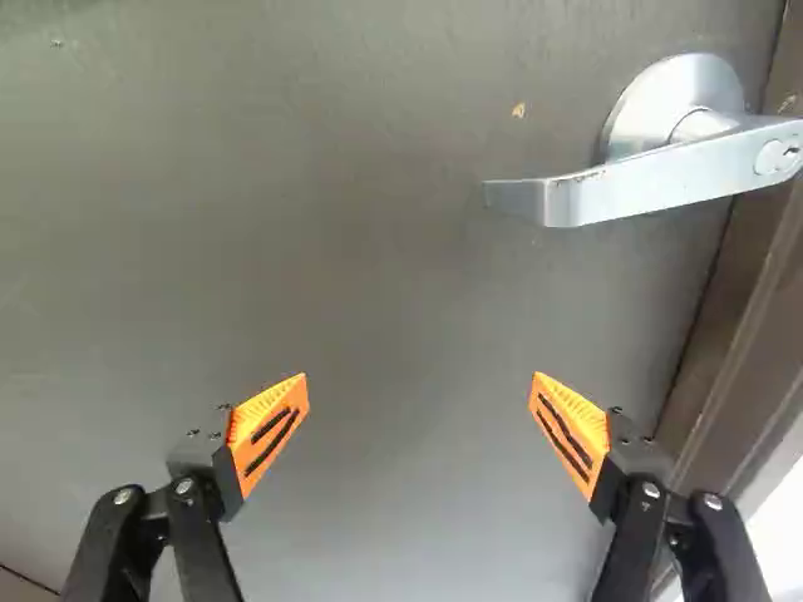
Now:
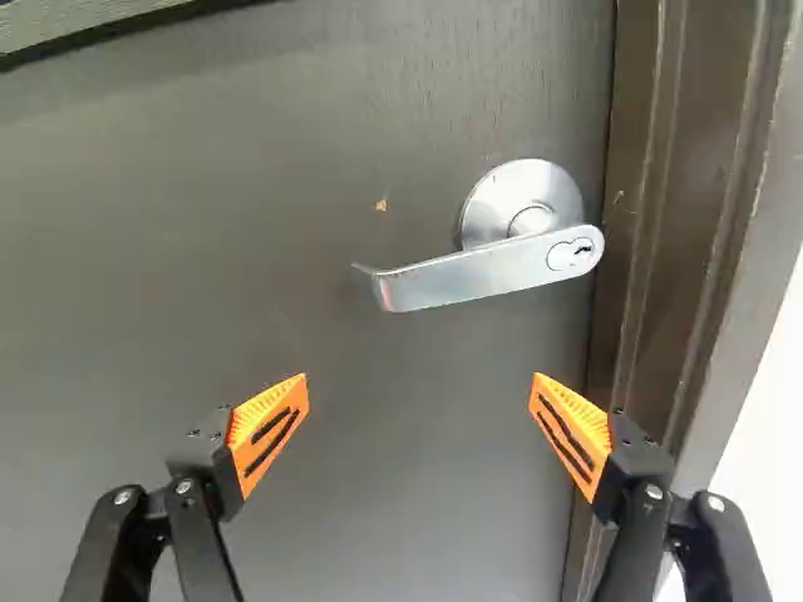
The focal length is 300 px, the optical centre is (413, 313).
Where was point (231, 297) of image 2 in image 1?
[342, 229]
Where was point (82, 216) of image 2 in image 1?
[181, 133]
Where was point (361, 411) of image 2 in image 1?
[462, 355]
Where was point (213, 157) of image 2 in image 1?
[336, 53]
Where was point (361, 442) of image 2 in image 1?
[457, 386]
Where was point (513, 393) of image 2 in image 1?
[621, 334]
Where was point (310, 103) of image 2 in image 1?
out of view
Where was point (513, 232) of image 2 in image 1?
[676, 140]
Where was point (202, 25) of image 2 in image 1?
out of view
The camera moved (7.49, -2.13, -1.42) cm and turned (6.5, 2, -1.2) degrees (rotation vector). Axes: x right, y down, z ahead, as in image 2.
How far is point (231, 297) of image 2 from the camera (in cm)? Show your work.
In image 1: (342, 229)
Lens distortion: small
With the camera's turn undone = (342, 229) rotated by (-6.5, -2, 1.2) degrees = (334, 263)
Disparity in x = 334 - 231 = 103 px
Pixels from centre = 334 - 413 = -79 px
Depth = (focal length * move right - pixels from centre * move ahead) / disparity = (300 * 7.49 - (-79) * (-1.42)) / 103 = (2247 - 112.18) / 103 = 2134.82 / 103 = 20.7 cm
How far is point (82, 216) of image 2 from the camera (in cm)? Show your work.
In image 1: (181, 133)
Lens distortion: too large to triangulate
Depth ≈ 17.7 cm
